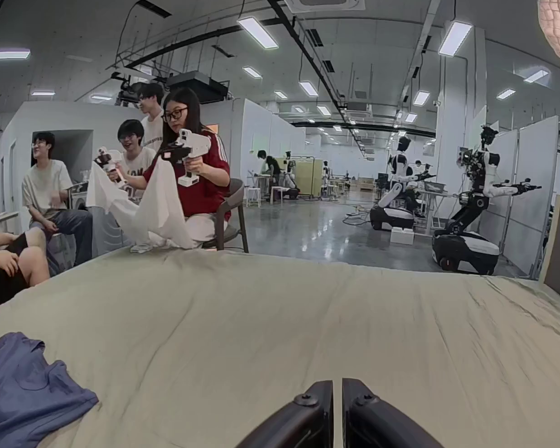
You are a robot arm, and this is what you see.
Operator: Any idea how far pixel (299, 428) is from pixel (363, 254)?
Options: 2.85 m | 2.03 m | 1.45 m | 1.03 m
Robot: 2.85 m
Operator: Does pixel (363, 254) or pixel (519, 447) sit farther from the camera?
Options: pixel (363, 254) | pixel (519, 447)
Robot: pixel (363, 254)
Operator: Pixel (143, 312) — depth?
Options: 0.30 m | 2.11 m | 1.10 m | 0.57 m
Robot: 0.57 m
